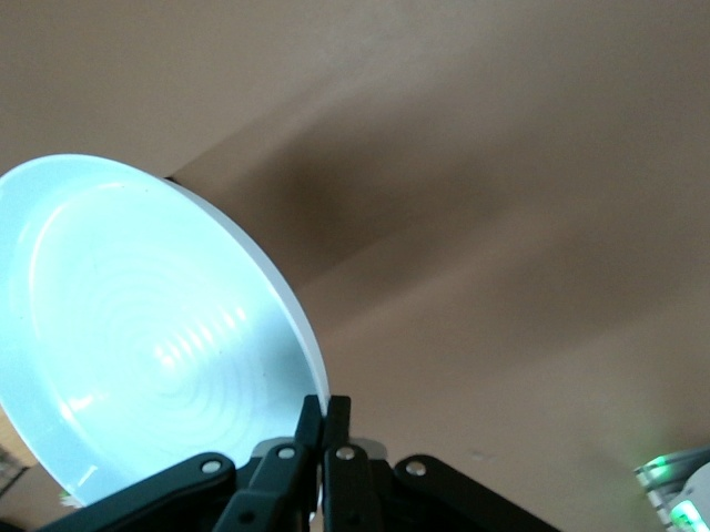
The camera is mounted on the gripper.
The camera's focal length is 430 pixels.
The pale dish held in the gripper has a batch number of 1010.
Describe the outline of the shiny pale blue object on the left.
It is round, appearing as an oval from this angle.
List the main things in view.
plate, black gripper, beige surface, device with green lights
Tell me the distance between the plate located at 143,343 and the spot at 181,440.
roughly 2.0 inches
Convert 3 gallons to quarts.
12 quarts
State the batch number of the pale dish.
The batch number of the pale dish is 1010.
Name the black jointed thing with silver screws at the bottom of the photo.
a robot gripper
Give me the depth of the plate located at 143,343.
roughly 7.4 inches
